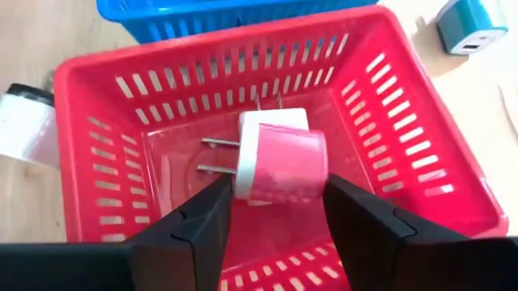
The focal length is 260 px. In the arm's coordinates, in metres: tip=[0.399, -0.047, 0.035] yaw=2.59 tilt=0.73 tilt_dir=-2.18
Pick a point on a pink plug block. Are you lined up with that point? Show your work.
Pink plug block: pixel (285, 165)
Where the gripper would land if it went straight down: (282, 187)
Error right in the image ≈ 0.000 m
Error up in the image ≈ 0.008 m
Image right, in the arm's axes = (cos(yaw), sin(yaw)) = (cos(2.59), sin(2.59)) = (-0.852, 0.524)
Image up, in the arm's axes = (-sin(yaw), cos(yaw)) = (-0.524, -0.852)
Move = error right × image right + error up × image up = 0.000 × (-0.852, 0.524) + 0.008 × (-0.524, -0.852) = (-0.004, -0.007) m
Target = tip + move = (0.399, -0.047) + (-0.004, -0.007) = (0.395, -0.054) m
Distance to move = √((-0.004)² + (-0.007)²) = 0.008 m
Lined up (within 0.02 m)? 0.008 < 0.02, so yes
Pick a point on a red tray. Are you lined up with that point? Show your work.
Red tray: pixel (106, 89)
Where the gripper would land if it went straight down: (282, 187)
Error right in the image ≈ -0.079 m
Error up in the image ≈ 0.043 m
Image right, in the arm's axes = (cos(yaw), sin(yaw)) = (cos(2.59), sin(2.59)) = (-0.852, 0.524)
Image up, in the arm's axes = (-sin(yaw), cos(yaw)) = (-0.524, -0.852)
Move = error right × image right + error up × image up = -0.079 × (-0.852, 0.524) + 0.043 × (-0.524, -0.852) = (0.045, -0.078) m
Target = tip + move = (0.399, -0.047) + (0.045, -0.078) = (0.444, -0.125) m
Distance to move = √(0.045² + (-0.078)²) = 0.090 m
Lined up (within 0.02 m)? 0.090 ≥ 0.02, so no
